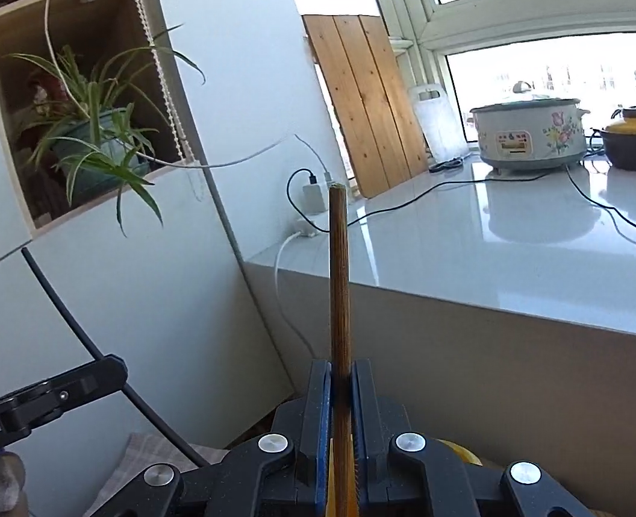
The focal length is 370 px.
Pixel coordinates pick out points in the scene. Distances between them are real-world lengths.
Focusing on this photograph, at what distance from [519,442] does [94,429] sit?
626 millimetres

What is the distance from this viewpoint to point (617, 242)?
328mm

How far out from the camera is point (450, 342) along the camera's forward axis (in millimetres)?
363

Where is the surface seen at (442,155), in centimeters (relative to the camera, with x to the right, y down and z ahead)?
(34.0, -28.6, 95.5)

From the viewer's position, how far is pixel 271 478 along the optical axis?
0.070 metres

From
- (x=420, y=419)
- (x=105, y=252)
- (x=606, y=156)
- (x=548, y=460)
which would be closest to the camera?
(x=548, y=460)

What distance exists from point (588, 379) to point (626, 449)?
0.100m

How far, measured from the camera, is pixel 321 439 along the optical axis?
8.1cm

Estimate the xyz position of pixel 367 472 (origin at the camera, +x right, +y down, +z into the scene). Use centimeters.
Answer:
(1.0, 4.6, 7.0)

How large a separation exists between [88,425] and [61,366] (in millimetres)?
113

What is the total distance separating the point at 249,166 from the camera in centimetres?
64.2

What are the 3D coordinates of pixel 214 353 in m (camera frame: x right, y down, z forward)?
(-0.189, 0.170, 0.642)

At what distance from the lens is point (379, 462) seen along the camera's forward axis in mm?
72

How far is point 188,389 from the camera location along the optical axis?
61.1 centimetres

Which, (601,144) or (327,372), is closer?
(327,372)

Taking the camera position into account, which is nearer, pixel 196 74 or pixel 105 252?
pixel 105 252

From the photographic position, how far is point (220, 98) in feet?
1.933

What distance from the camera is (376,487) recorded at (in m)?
0.067

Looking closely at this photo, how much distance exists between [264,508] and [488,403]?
1.189ft

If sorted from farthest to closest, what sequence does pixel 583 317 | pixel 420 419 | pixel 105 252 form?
pixel 105 252 → pixel 420 419 → pixel 583 317

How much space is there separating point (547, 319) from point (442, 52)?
94.3 cm

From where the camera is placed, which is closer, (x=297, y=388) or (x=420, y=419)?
(x=420, y=419)

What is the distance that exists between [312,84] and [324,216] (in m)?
0.284
